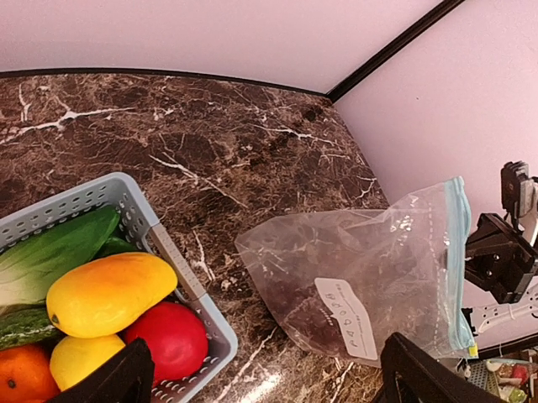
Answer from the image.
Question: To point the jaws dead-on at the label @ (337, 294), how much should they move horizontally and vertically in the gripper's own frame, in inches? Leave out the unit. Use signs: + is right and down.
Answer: 2.8, 4.1

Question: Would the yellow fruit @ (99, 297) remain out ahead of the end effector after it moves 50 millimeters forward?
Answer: Yes.

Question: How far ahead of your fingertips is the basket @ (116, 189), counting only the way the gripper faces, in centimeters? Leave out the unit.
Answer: 17.9

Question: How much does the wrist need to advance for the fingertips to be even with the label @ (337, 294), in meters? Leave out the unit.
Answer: 0.145

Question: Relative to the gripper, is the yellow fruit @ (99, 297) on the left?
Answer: Yes.

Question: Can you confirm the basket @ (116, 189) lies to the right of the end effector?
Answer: No.

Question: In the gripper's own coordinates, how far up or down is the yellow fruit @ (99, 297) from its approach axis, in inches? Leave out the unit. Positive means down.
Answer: 1.8

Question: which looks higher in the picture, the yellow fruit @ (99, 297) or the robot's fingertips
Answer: The yellow fruit @ (99, 297).

